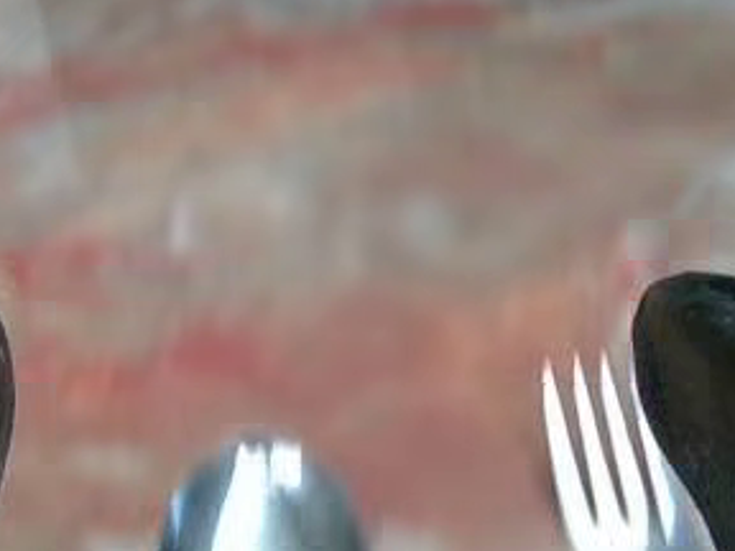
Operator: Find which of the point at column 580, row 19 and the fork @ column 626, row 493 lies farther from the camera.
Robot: The point at column 580, row 19.
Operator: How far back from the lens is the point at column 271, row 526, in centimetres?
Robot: 19.1 centimetres.
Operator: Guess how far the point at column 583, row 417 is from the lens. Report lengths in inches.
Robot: 9.4 inches.
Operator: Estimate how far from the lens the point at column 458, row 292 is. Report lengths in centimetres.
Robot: 28.6 centimetres.
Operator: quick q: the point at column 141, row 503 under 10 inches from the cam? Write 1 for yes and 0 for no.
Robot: 1
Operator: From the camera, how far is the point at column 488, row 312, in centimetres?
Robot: 27.9 centimetres.
